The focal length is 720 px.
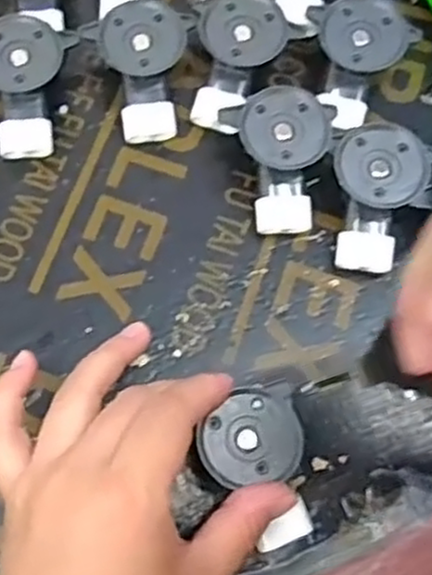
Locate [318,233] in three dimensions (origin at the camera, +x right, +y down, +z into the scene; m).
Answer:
(0.049, -0.026, 0.366)

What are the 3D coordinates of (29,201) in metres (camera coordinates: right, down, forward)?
(-0.095, -0.043, 0.356)

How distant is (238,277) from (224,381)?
0.071m

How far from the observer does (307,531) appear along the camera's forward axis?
1.007 feet

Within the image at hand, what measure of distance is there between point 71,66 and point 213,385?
20.0 centimetres

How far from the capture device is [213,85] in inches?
14.73

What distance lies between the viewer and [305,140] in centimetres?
35.6

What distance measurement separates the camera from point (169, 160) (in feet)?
1.221

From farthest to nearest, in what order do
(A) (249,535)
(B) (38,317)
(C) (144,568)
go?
(B) (38,317)
(A) (249,535)
(C) (144,568)

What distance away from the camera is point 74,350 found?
0.333m

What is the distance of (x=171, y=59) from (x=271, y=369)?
16.2 cm

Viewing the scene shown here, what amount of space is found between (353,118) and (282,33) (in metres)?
0.055

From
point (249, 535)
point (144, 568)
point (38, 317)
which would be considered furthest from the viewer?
point (38, 317)

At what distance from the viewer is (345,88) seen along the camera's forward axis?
38.3 cm

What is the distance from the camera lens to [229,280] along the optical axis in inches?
13.91

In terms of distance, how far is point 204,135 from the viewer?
0.381 m

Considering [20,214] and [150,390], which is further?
[20,214]

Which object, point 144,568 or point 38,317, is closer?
point 144,568

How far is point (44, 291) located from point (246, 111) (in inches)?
5.11

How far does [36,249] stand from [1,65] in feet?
0.306

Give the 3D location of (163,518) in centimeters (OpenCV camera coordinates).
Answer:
(-1.9, 8.1, 24.7)

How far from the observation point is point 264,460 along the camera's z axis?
0.301 meters

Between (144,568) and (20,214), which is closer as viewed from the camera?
(144,568)
